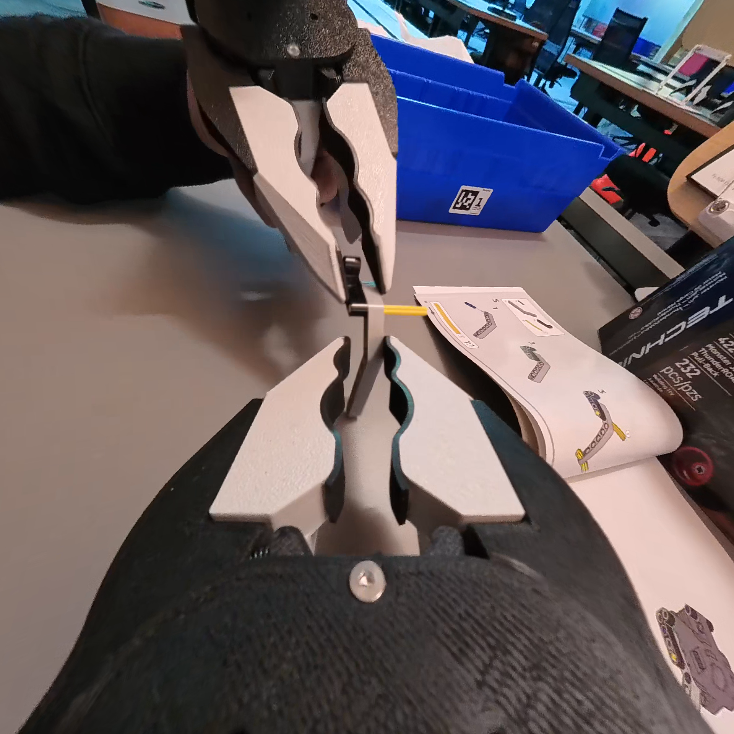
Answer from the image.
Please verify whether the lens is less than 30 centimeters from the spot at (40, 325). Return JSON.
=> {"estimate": true}
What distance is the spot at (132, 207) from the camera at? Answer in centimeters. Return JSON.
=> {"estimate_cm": 24.3}
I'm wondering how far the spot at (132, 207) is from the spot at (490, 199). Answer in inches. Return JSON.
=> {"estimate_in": 13.3}
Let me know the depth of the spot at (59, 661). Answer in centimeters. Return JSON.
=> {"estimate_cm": 10.7}
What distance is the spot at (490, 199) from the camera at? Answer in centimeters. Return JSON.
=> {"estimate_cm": 33.5}
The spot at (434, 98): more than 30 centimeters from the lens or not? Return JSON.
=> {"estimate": true}
